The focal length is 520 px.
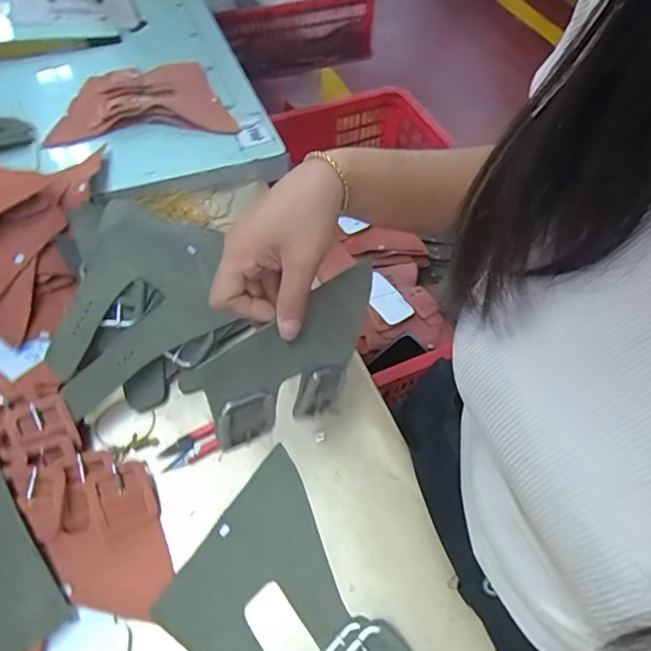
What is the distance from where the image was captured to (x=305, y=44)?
1359mm

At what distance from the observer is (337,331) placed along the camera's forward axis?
1.288 feet

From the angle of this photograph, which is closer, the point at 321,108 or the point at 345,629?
the point at 345,629

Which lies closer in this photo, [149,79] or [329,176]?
[329,176]

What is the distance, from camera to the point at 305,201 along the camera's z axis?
13.48 inches

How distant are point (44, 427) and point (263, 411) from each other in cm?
18.7

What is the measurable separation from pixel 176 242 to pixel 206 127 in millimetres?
239

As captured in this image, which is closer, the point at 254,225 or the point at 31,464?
the point at 254,225

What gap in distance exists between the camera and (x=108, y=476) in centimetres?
41.0

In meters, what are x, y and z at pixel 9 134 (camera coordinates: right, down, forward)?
(-0.373, -0.225, 0.613)

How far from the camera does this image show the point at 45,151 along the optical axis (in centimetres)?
61.8

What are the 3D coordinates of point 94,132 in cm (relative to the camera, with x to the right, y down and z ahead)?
(-28.4, -23.7, 63.9)

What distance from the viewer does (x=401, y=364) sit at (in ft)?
2.309

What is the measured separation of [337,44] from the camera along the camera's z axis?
56.49 inches

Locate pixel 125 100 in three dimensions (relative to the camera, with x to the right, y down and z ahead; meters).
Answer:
(-0.250, -0.281, 0.649)

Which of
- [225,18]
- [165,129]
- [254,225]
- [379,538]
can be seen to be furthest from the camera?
[225,18]

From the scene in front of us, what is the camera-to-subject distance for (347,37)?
4.689 ft

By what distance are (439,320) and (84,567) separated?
1.896ft

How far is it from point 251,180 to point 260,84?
84.6 cm

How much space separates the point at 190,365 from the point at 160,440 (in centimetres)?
7.3

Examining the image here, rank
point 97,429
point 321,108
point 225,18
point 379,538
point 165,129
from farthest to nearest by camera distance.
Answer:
1. point 225,18
2. point 321,108
3. point 165,129
4. point 97,429
5. point 379,538

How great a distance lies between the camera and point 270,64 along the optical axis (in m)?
1.329

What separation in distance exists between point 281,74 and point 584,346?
1368 millimetres
